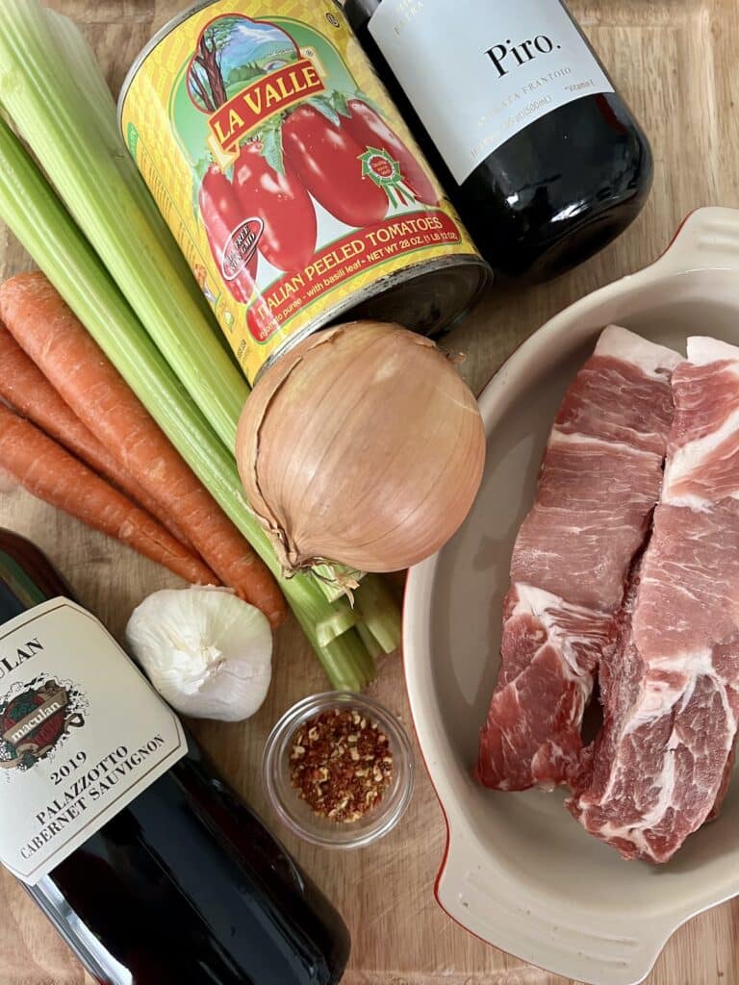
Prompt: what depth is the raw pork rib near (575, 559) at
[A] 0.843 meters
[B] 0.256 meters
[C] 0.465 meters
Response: C

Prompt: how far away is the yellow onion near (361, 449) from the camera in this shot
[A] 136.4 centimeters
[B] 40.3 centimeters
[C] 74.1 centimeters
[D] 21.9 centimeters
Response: B

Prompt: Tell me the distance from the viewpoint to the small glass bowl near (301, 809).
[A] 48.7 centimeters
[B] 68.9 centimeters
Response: A

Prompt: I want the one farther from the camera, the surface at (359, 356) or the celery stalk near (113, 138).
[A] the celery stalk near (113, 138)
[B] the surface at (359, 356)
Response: A

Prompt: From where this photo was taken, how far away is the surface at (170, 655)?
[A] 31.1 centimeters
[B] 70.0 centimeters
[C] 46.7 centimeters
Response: C

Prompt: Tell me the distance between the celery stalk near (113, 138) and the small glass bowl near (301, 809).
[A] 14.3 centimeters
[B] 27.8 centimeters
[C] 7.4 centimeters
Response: B

